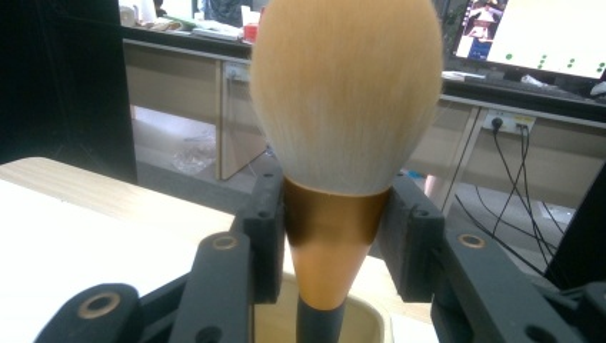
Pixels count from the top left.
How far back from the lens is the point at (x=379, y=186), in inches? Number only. 3.3
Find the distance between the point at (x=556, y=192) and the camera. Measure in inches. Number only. 50.5
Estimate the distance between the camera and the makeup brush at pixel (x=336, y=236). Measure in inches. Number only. 3.4
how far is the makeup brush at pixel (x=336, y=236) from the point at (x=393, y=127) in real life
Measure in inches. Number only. 1.3
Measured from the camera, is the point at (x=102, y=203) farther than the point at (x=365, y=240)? yes
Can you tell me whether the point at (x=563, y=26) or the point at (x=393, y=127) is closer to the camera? point at (x=393, y=127)
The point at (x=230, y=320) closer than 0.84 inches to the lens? no
